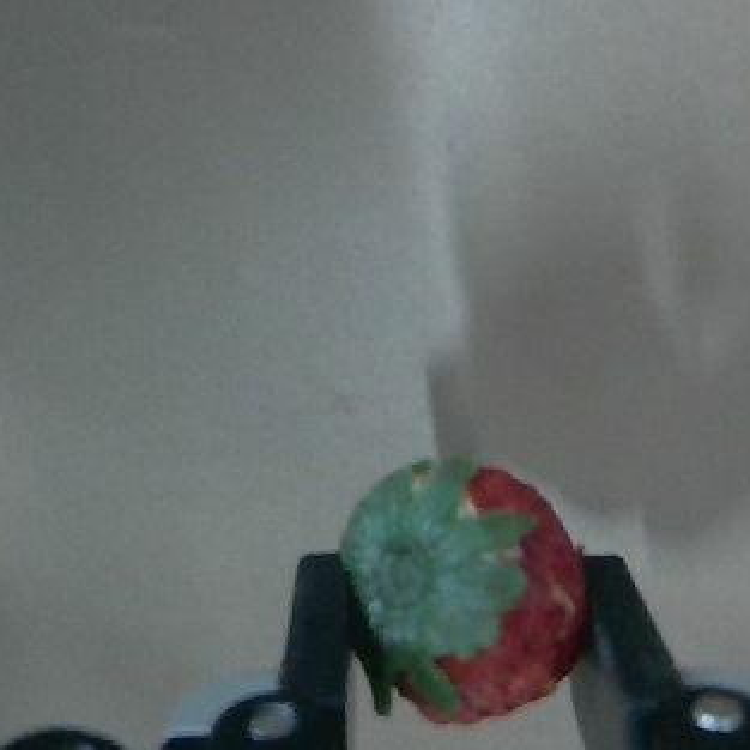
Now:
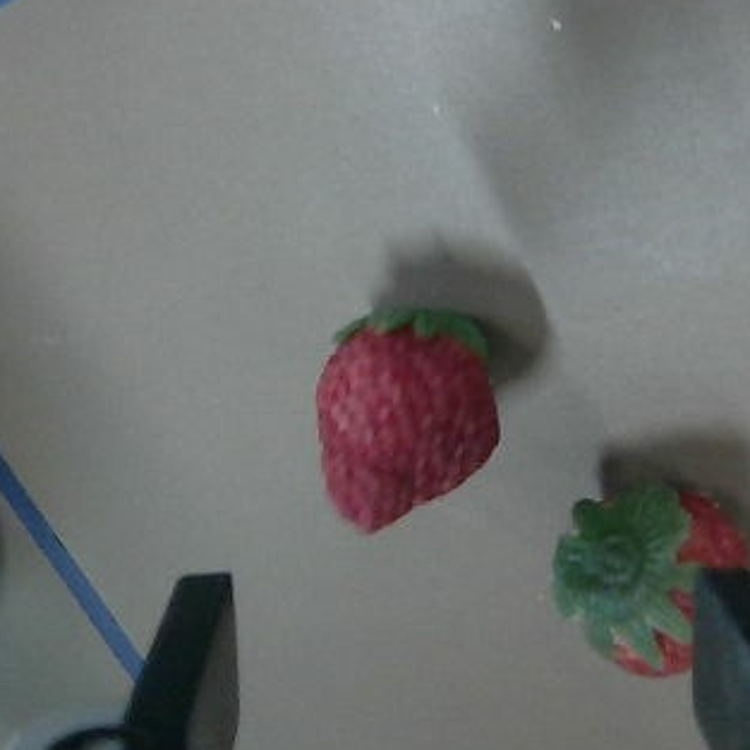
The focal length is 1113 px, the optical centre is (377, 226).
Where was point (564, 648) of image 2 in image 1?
hidden
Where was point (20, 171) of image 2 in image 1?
out of view
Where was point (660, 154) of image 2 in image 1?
out of view
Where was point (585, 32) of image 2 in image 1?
out of view
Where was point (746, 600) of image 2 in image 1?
on the gripper
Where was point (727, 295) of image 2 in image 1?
out of view
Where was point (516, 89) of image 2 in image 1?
out of view
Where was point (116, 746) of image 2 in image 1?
on the gripper
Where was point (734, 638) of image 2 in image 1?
on the gripper
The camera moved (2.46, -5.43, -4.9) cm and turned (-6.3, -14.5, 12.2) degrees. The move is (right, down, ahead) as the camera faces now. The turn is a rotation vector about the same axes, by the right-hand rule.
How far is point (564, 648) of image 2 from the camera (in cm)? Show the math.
In image 1: hidden, so can't triangulate
Depth ~ 23.3 cm
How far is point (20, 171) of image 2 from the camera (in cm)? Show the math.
In image 1: out of view, so can't triangulate
Depth ~ 22.6 cm
